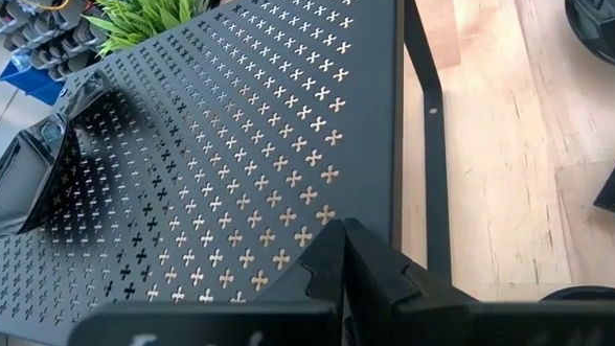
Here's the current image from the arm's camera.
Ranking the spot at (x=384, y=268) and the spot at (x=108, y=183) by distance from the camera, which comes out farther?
the spot at (x=108, y=183)
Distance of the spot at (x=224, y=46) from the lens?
19.4 centimeters
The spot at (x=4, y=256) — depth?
22.4 centimeters
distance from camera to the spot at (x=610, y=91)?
21.3 centimeters
